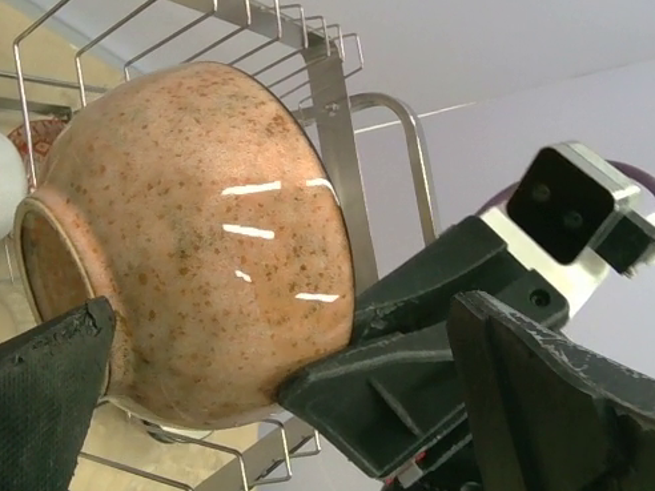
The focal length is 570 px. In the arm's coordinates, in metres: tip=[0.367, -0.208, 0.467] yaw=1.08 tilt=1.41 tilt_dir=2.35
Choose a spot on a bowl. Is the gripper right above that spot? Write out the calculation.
Bowl: at (180, 221)
Going straight down, the gripper lands at: (248, 309)
Offset right in the picture ≈ -0.019 m
Offset up in the picture ≈ 0.021 m
Picture right, in the arm's axes = (cos(yaw), sin(yaw)) = (cos(1.08), sin(1.08)) = (0.471, 0.882)
Picture up, in the arm's axes = (-sin(yaw), cos(yaw)) = (-0.882, 0.471)
Move = offset right · picture right + offset up · picture up = -0.019 · (0.471, 0.882) + 0.021 · (-0.882, 0.471) = (-0.027, -0.007) m
Target = tip + move = (0.367, -0.208) + (-0.027, -0.007) = (0.340, -0.215) m
Length of the move = √((-0.027)² + (-0.007)²) = 0.028 m
Lined up (within 0.02 m)? 0.028 ≥ 0.02, so no
